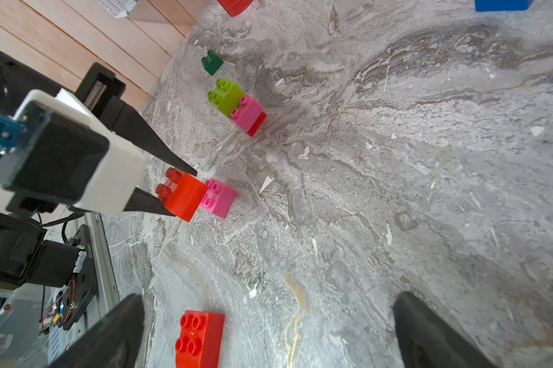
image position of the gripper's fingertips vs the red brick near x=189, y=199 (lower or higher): Lower.
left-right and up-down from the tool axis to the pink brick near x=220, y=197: Left 5.6 cm, down 7.0 cm.
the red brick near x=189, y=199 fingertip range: 13.6 cm.
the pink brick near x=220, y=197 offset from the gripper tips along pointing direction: 17.0 cm.
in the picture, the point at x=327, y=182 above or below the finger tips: Above.
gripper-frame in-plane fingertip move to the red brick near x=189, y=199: Left 6.8 cm, down 3.3 cm.
